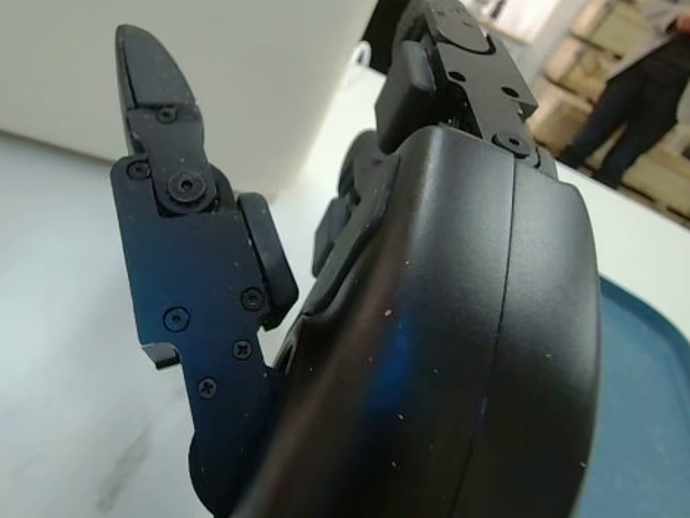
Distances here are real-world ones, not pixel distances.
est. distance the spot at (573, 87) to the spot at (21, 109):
258 cm.
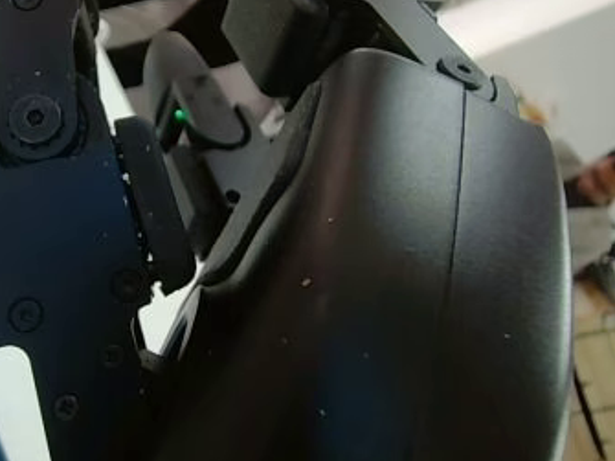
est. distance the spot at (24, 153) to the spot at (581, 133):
334 cm.
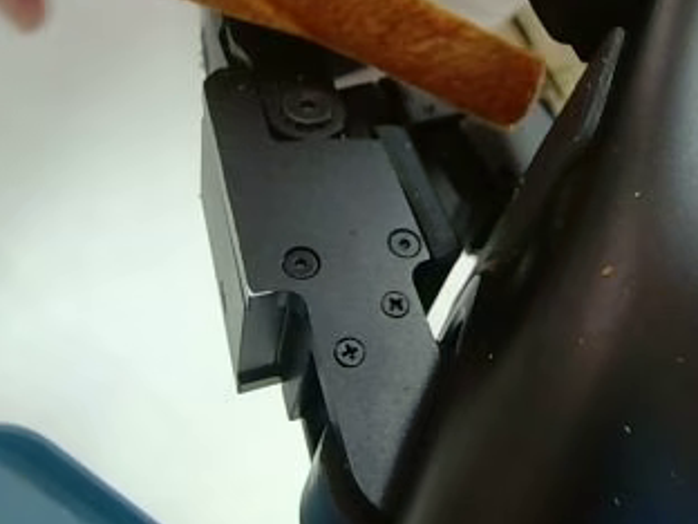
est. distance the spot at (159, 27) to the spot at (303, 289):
38 cm.
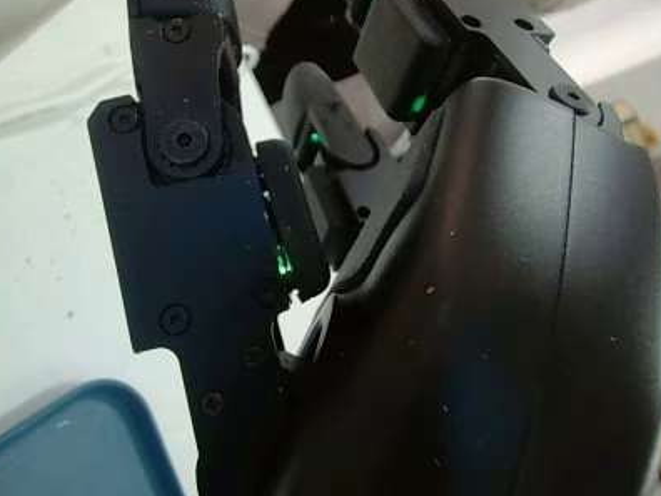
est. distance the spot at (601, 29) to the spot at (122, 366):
341 cm.
